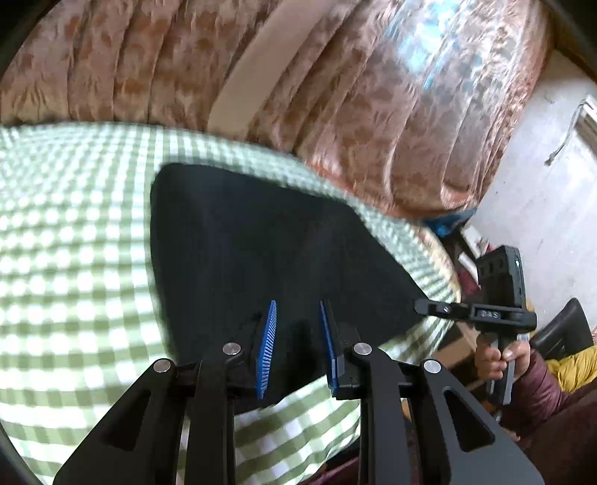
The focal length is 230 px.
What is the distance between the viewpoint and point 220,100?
355 mm

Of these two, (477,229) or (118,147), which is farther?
(477,229)

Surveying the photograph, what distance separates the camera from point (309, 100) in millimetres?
445

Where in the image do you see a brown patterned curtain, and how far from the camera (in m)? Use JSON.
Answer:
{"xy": [336, 93], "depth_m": 0.431}

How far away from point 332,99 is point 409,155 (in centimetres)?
28.5

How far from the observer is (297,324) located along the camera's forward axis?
18.1 centimetres

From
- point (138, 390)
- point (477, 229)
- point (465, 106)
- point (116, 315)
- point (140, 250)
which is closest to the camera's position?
point (138, 390)

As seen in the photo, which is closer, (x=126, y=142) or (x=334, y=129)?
(x=126, y=142)

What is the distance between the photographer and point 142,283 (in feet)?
0.549

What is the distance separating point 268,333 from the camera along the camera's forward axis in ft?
0.258

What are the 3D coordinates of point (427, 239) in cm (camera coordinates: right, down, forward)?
(47.5, -3.7, 75.6)

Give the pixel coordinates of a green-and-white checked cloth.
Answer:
[75, 243]

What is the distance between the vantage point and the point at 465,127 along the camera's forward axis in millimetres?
495

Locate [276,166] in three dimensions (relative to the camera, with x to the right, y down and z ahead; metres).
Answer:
(-0.050, -0.186, 0.492)

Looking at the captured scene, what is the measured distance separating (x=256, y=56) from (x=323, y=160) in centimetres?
34.6

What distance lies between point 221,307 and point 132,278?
9.7 centimetres

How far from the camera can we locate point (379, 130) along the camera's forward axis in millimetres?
490

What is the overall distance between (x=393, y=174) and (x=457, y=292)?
45.9cm

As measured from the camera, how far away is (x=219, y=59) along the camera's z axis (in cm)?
28.7
